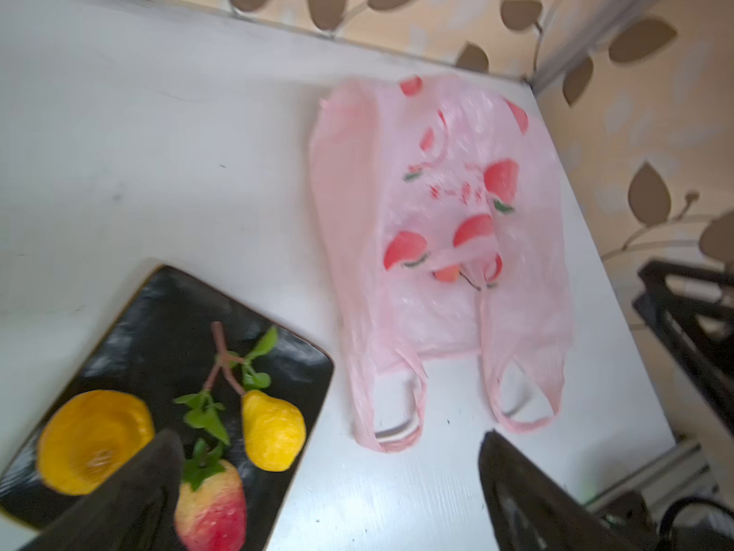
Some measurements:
> Tell me which way, left or right, the TCP should go for the small pink peach at pixel (447, 275).
a) left
b) right
b
> Give the along-axis distance from the fingertip plane to the small pink peach at pixel (447, 275).
a) 30.8 centimetres
b) 60.9 centimetres
a
